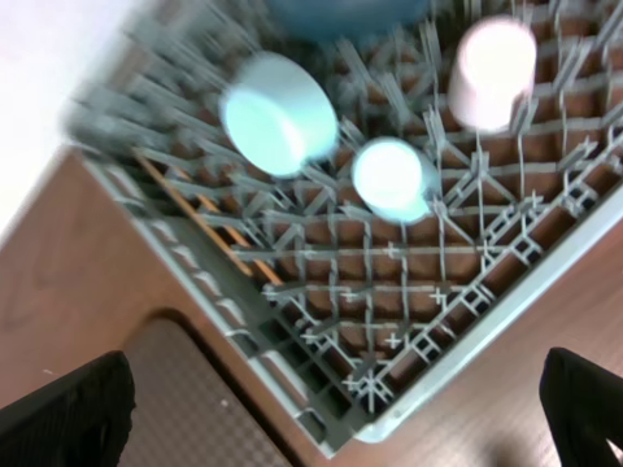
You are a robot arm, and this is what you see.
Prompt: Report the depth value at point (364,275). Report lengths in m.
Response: Around 0.449 m

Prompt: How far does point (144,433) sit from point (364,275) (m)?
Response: Around 0.355 m

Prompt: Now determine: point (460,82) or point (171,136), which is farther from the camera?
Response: Point (171,136)

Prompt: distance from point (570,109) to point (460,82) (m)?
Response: Around 0.134 m

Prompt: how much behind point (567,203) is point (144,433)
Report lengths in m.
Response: Around 0.167 m

